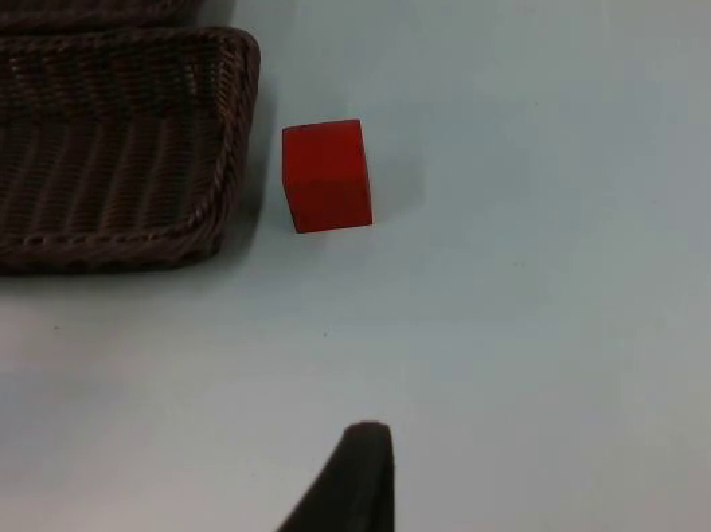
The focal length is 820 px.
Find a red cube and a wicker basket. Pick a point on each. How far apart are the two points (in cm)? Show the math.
Red cube: pixel (324, 167), depth: about 48.4 cm
Wicker basket: pixel (127, 122), depth: about 57.6 cm
Difference in the image plane: about 15.4 cm
Depth difference = 57.6 - 48.4 = 9.2 cm
Total distance = sqrt(difference in the image plane^2 + depth difference^2) = sqrt(15.4^2 + 9.2^2) = 17.9 cm
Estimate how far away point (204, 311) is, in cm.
48.4
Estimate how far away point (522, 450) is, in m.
0.417
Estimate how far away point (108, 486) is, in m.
0.418
